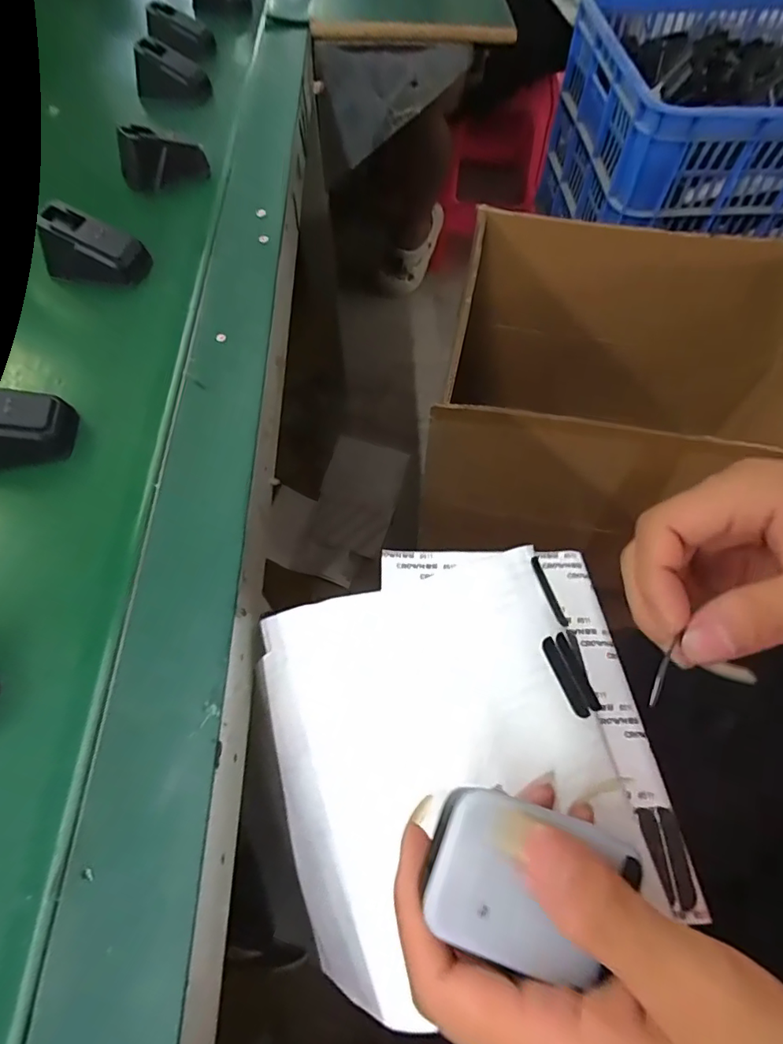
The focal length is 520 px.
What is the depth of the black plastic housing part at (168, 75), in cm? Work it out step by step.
Edges: (136, 80), (210, 80)
Actual size: about 7.5 cm
Apparent size = 210 - 136 = 74 px
Distance = focal length * actual size / apparent size = 520 * 7.5 / 74 = 52.7 cm
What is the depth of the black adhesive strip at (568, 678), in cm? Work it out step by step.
Edges: (545, 638), (586, 718)
Actual size: about 4.1 cm
Apparent size = sqrt((586 - 545)^2 + (718 - 638)^2) = 90 px
Distance = focal length * actual size / apparent size = 520 * 4.1 / 90 = 23.7 cm
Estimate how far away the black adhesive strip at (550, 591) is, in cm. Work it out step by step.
Edges: (532, 557), (567, 628)
Actual size: about 4.0 cm
Apparent size = sqrt((567 - 532)^2 + (628 - 557)^2) = 79 px
Distance = focal length * actual size / apparent size = 520 * 4.0 / 79 = 26.3 cm
